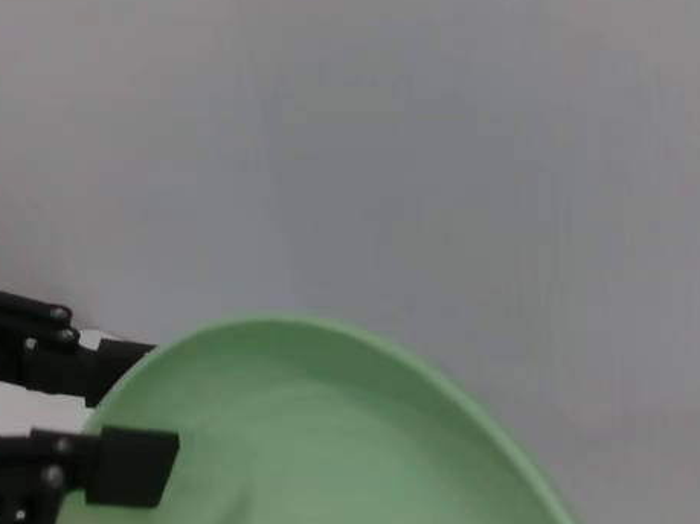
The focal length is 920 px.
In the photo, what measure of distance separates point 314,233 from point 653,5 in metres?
0.221

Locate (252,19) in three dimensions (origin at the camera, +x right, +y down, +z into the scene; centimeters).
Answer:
(-4.7, -11.8, 45.2)

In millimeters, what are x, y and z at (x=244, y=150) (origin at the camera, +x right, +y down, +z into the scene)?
(-56, -60, 497)

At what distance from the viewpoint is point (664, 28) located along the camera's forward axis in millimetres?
330

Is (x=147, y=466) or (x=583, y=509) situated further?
(x=583, y=509)

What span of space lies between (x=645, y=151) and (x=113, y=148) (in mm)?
334

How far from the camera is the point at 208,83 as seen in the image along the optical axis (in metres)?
0.491

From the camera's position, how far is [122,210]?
59.0 cm

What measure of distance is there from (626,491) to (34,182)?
428mm

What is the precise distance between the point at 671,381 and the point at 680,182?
94mm

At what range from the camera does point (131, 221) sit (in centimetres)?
58.9

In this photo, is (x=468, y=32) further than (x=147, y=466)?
Yes

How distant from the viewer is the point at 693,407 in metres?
0.394

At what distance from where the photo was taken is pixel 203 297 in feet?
1.897

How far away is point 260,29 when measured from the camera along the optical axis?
0.452 m

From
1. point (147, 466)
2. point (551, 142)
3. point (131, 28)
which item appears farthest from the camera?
point (131, 28)

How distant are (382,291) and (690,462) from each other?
170 millimetres

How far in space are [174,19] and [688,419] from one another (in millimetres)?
319

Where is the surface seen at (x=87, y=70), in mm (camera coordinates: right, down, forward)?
(-151, -111, 547)

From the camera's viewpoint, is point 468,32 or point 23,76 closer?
point 468,32

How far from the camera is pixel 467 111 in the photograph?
39.8cm

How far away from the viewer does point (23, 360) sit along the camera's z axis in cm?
27.0

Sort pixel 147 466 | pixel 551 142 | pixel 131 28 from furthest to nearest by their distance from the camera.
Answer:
1. pixel 131 28
2. pixel 551 142
3. pixel 147 466
